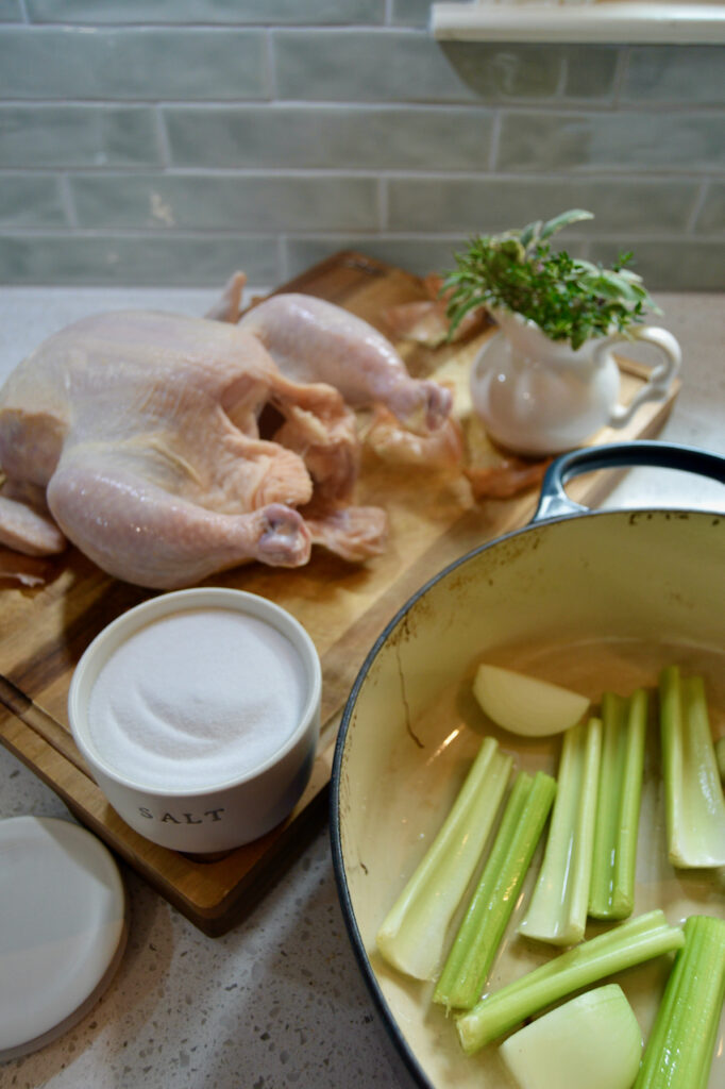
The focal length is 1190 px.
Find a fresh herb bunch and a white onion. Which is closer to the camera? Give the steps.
Fresh herb bunch: pixel (545, 284), depth ≈ 61.0 cm
White onion: pixel (527, 702), depth ≈ 52.7 cm
Compare the depths: 52.7 < 61.0
Closer: white onion
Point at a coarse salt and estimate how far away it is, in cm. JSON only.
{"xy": [197, 699], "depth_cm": 47.4}
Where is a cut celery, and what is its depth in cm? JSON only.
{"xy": [444, 870], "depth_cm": 47.6}
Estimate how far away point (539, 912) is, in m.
0.47
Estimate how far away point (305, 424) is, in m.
0.63
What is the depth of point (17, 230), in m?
0.83
